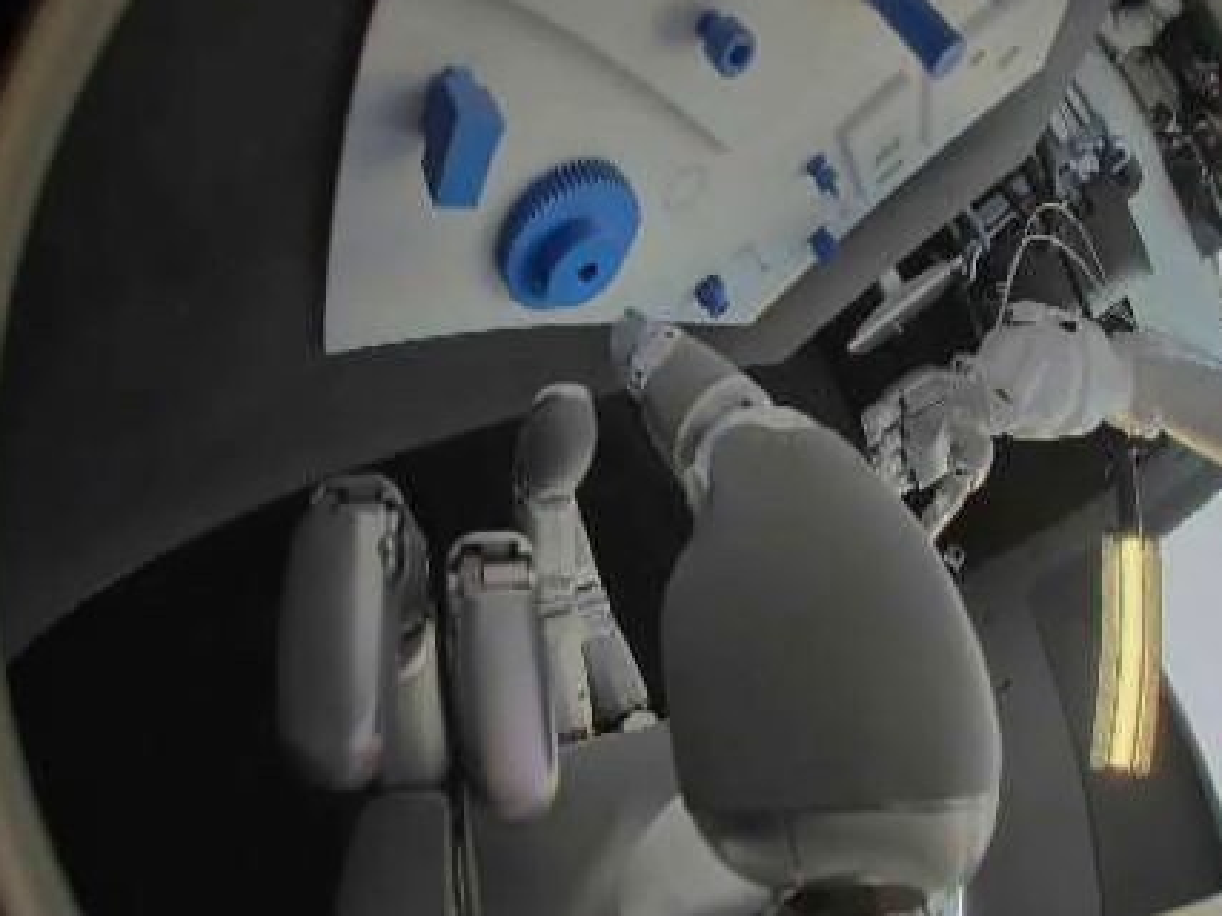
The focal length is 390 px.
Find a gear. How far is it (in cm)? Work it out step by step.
Pixel: (568, 233)
Opposite edges: (510, 295), (623, 182)
Size in pixels = √((623 - 510)² + (295 - 182)²) = 160 px
Actual size ≈ 5.5 cm
Distance = focal length × actual size / size in pixels = 390 × 5.5 / 160 = 13.4 cm
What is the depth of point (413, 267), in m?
0.113
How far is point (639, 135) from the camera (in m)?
0.120
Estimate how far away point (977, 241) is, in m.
0.910
